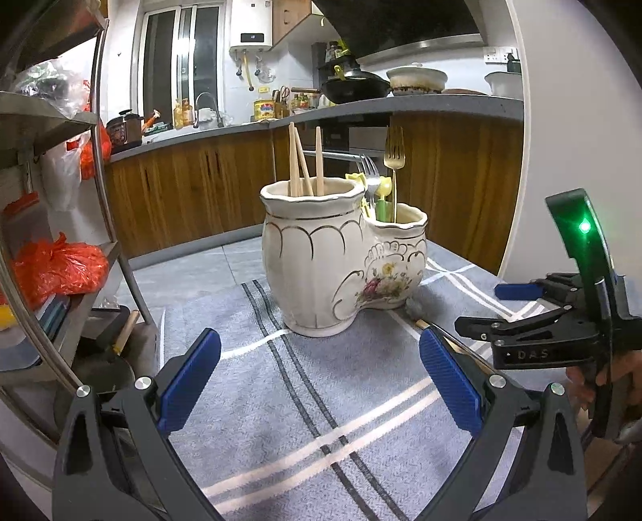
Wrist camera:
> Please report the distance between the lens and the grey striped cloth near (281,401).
The camera is separated from the grey striped cloth near (281,401) by 16.5cm.
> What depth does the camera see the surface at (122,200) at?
Relative to the camera, the surface at (122,200) sits at a depth of 113.0cm.
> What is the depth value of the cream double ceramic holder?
Relative to the camera, the cream double ceramic holder sits at a depth of 18.5cm.
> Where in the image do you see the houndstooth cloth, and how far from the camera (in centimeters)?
There isn't a houndstooth cloth in this view.
